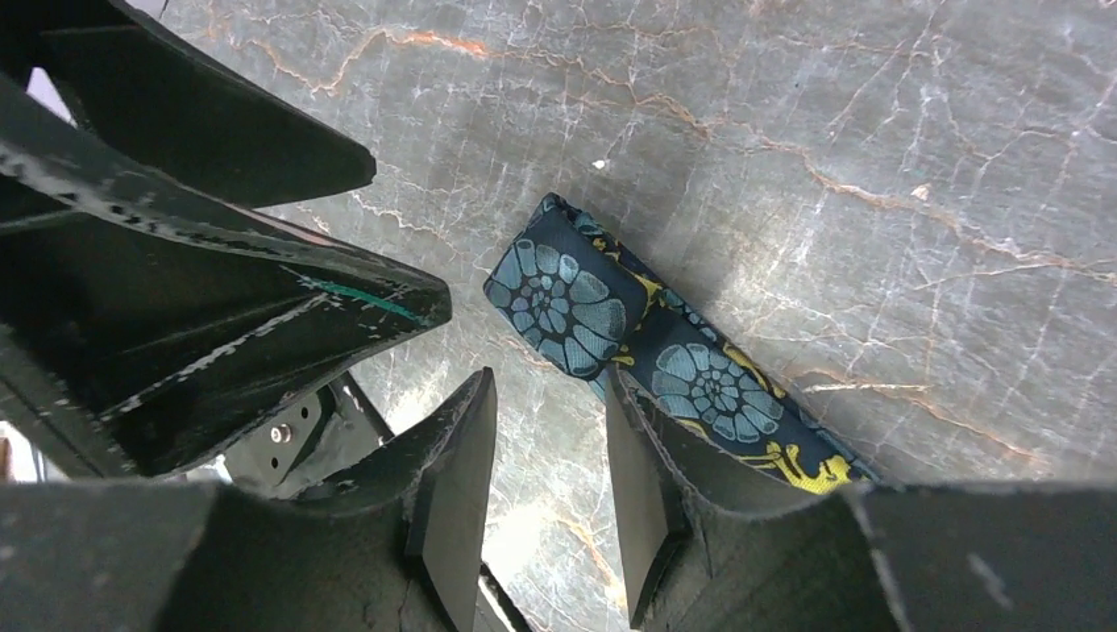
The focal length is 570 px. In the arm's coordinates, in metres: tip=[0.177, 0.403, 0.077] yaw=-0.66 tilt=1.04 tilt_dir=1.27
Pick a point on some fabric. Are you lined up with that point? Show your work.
Fabric: pixel (588, 303)
Spot straight below the gripper: (646, 372)
Error right in the picture: about -0.003 m
Error up in the picture: about 0.023 m
Picture right, in the arm's axes = (cos(yaw), sin(yaw)) = (cos(-0.66), sin(-0.66)) = (0.790, -0.613)
Picture up, in the arm's axes = (-sin(yaw), cos(yaw)) = (0.613, 0.790)
Move = error right * picture right + error up * picture up = -0.003 * (0.790, -0.613) + 0.023 * (0.613, 0.790) = (0.012, 0.020) m
Goal = tip + move = (0.177, 0.403) + (0.012, 0.020) = (0.189, 0.423) m
Length of the move = sqrt(0.012^2 + 0.020^2) = 0.023 m
Lined up (within 0.02 m)? 0.023 >= 0.02, so no
